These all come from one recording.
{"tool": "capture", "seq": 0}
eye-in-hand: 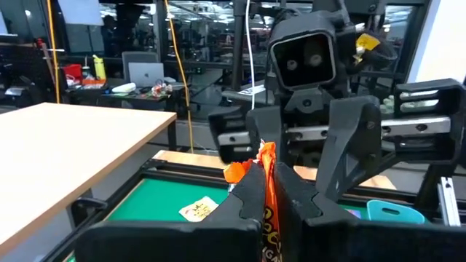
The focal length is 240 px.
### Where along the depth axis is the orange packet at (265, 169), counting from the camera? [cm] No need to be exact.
Roughly 10 cm

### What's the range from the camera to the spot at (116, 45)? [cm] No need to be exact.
Roughly 323 cm

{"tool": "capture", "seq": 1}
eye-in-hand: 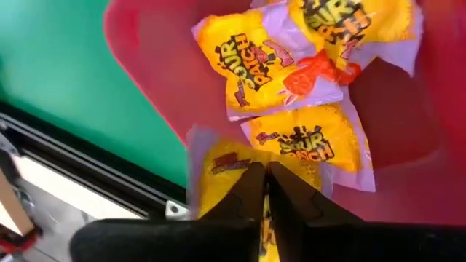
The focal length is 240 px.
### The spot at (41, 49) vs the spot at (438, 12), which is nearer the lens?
The spot at (438, 12)

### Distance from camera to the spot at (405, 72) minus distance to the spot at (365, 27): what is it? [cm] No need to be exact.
Roughly 4 cm

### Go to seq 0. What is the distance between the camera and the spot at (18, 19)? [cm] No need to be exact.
Roughly 303 cm

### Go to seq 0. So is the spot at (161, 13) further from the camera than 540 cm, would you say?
No

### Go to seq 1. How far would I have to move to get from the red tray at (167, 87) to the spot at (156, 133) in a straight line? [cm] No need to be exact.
Roughly 12 cm

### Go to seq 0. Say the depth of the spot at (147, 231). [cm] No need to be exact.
Roughly 4 cm

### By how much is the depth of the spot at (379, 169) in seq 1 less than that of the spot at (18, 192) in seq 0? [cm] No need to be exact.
36 cm

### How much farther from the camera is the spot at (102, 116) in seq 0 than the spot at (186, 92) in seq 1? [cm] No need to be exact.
91 cm

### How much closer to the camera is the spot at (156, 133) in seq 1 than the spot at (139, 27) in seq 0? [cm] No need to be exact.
296 cm

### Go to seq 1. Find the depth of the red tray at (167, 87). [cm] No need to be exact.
Roughly 13 cm

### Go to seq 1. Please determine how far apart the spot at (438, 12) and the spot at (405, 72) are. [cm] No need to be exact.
Roughly 3 cm

